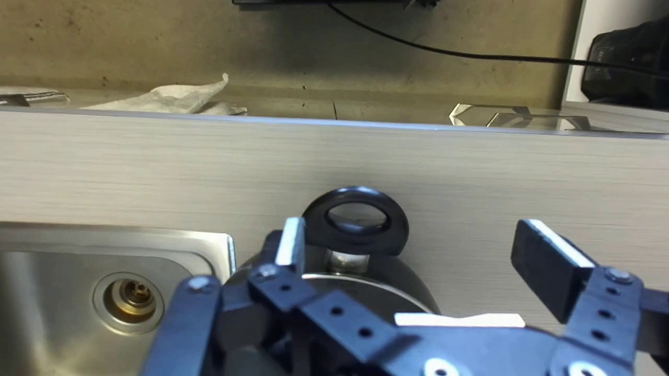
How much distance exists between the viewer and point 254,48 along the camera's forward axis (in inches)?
50.72

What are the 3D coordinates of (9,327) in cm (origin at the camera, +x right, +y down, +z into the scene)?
(-53.1, 22.5, 62.4)

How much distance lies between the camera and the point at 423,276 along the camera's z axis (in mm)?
418

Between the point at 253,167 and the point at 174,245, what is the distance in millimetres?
121

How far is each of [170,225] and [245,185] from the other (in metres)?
0.092

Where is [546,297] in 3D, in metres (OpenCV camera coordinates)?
(0.075, 0.039, 0.137)

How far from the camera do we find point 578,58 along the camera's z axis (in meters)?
1.176

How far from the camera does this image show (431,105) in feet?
4.389

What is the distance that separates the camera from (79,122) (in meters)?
0.371

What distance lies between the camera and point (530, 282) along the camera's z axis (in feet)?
0.487

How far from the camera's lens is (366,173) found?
384 mm

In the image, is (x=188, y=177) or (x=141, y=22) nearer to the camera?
(x=188, y=177)

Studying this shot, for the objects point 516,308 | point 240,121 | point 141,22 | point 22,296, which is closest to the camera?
point 240,121

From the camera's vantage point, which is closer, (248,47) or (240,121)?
(240,121)

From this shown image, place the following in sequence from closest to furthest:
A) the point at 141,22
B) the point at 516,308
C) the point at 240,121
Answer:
the point at 240,121
the point at 516,308
the point at 141,22

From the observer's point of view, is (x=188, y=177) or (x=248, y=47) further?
(x=248, y=47)

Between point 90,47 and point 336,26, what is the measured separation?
2.742ft

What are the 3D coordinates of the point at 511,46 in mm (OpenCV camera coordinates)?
(582, -477, 1273)

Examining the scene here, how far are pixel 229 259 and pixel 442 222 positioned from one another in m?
0.227

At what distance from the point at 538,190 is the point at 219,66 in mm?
1178

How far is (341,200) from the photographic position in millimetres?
268

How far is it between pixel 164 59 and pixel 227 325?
1.406 m

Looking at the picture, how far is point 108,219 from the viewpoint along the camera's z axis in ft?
1.310
